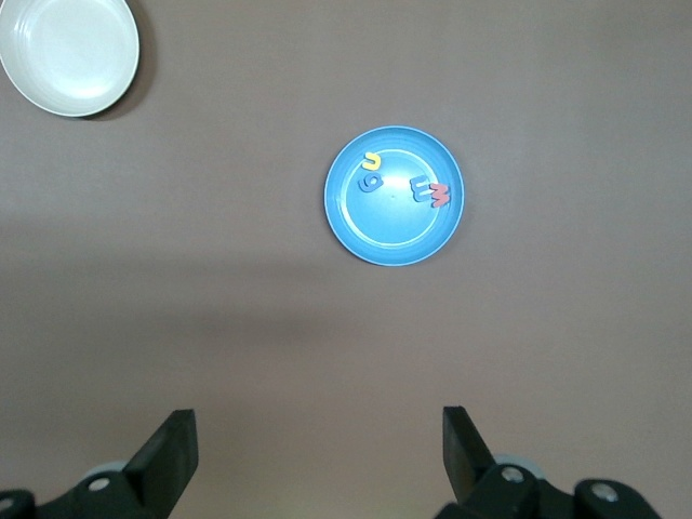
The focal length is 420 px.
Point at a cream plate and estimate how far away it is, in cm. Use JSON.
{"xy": [71, 54], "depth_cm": 59.5}
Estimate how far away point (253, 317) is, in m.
0.645
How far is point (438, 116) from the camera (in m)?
0.602
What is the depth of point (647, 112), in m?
0.592
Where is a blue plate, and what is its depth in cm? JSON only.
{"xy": [395, 233], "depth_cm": 61.9}
